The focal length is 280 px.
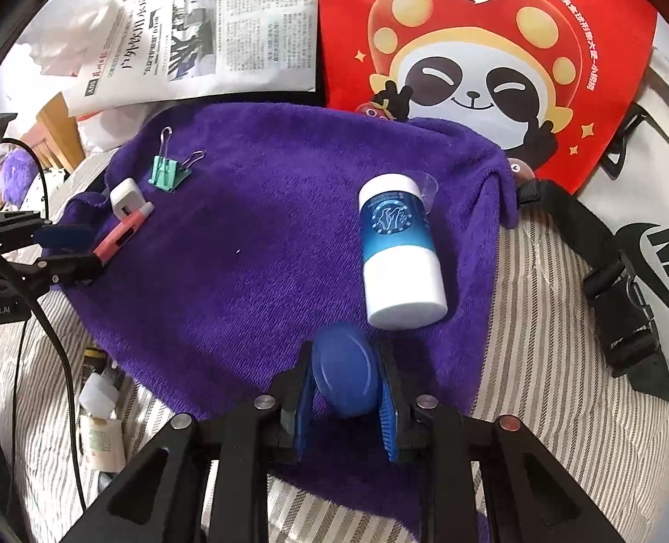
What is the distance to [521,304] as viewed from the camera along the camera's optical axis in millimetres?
137

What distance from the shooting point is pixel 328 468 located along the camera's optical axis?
3.70 inches

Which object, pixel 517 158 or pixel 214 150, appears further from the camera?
pixel 214 150

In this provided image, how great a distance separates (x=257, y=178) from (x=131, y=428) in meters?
0.189

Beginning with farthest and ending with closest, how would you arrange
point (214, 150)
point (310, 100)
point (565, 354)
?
point (214, 150) → point (310, 100) → point (565, 354)

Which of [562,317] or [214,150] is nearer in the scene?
[562,317]

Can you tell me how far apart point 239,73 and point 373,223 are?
18.6 centimetres

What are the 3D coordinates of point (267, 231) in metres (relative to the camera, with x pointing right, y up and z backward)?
(-0.041, 0.025, -0.164)

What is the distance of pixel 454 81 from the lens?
0.136m

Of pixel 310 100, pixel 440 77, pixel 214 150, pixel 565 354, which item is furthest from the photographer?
pixel 214 150

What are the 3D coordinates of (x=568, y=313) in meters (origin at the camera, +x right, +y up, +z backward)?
(0.154, -0.027, -0.131)

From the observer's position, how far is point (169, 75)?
0.588ft

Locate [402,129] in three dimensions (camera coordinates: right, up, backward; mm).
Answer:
(46, 98, -167)

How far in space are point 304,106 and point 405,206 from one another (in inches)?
5.16

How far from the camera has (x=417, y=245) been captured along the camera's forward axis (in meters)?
0.113

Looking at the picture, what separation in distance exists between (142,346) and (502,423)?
176 mm

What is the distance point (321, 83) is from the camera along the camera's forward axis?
18.1cm

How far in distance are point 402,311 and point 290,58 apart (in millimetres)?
200

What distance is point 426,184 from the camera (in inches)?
6.38

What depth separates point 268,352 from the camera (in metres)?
0.128

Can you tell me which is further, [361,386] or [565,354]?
[565,354]

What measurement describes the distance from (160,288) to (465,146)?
0.215 meters

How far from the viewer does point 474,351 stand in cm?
9.3
